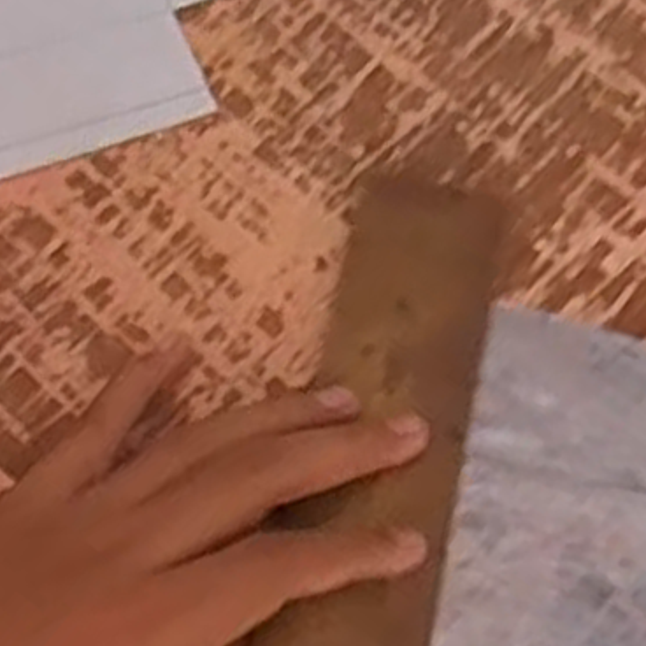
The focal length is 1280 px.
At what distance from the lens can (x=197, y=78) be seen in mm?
439

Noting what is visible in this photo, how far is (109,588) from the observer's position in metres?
0.32

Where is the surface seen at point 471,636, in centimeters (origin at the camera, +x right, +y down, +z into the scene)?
(4.2, 8.9, 37.2)

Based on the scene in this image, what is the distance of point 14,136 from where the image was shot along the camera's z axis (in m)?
0.42

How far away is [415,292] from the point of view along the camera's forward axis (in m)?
0.41

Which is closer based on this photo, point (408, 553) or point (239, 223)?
point (408, 553)

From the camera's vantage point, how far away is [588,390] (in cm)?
40.8

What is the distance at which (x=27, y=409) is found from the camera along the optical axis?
387 millimetres

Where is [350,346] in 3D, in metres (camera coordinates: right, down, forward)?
(0.008, 0.007, 0.397)

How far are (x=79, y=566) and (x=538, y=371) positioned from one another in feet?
0.52

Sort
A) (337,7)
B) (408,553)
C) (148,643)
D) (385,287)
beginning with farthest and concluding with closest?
(337,7), (385,287), (408,553), (148,643)

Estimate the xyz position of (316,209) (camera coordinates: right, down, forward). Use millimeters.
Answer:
(-2, -38, 425)

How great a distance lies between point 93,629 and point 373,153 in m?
0.19

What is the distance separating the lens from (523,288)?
42.0 cm

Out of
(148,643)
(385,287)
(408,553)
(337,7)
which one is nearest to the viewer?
(148,643)

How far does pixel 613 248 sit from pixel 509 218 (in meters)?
0.04

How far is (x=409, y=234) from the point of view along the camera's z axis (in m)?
0.42

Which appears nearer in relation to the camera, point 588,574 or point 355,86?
point 588,574

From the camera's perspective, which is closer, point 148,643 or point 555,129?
point 148,643

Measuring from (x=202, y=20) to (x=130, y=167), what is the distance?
66mm

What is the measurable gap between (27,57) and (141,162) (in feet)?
0.19

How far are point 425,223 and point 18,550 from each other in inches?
6.82

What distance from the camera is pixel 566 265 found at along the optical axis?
42.7cm
